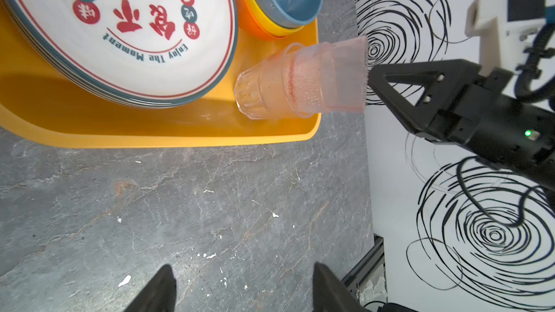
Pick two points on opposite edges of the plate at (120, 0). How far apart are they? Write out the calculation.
Physical span: about 19.1 cm
Edges: (13, 17), (236, 17)
Span in the image = 236 - 13 = 223 px
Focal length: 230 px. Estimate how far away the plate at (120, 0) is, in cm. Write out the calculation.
Depth = focal length * physical span / span in the image = 230 * 19.1 / 223 = 19.7 cm
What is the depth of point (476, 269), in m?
0.549
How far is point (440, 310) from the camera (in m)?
0.604
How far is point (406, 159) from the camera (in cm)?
63.2
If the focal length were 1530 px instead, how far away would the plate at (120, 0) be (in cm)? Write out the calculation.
Depth = focal length * physical span / span in the image = 1530 * 19.1 / 223 = 131.0 cm
